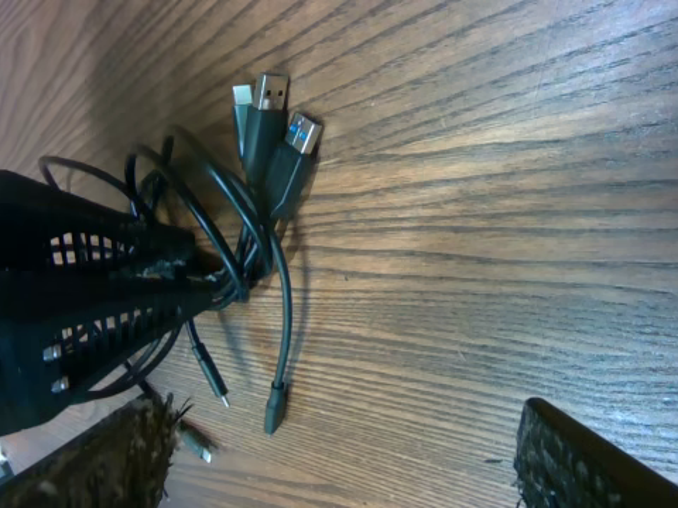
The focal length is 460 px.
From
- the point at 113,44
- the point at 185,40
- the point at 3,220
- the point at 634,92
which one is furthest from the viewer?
the point at 113,44

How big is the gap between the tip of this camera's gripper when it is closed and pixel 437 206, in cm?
8.3

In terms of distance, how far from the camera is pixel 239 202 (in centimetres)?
18.9

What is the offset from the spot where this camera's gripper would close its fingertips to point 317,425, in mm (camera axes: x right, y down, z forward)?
(-14, 53, 139)

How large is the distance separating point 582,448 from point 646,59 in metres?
0.092

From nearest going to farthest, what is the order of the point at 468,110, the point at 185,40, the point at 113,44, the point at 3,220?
the point at 468,110
the point at 3,220
the point at 185,40
the point at 113,44

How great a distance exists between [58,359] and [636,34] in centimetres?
20.4

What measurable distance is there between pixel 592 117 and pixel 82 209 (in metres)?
0.180

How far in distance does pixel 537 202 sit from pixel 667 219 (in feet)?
0.106

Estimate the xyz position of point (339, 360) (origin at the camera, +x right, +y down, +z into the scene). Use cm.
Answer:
(0.0, 4.8, 20.8)

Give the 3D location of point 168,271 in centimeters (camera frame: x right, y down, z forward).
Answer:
(-8.0, 0.8, 21.7)

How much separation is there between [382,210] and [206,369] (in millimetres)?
159

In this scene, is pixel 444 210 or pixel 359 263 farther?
pixel 359 263

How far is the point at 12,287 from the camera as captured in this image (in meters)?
0.143

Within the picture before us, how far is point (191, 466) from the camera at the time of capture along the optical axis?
1.135 feet

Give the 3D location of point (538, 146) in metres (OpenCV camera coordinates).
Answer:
(0.057, -0.031, 0.127)

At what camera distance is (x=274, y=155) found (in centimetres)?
18.1

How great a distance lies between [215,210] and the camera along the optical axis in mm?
227

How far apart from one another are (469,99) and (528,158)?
2.5 centimetres

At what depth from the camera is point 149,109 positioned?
0.233m

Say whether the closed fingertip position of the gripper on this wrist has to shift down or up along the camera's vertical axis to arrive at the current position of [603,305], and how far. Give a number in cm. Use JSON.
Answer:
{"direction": "up", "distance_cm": 1.9}

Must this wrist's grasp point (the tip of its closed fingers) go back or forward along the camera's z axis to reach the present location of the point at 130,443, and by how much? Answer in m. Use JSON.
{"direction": "back", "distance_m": 0.018}

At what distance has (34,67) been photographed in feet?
0.960

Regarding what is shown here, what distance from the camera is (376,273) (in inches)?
7.02

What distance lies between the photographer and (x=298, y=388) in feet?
0.765
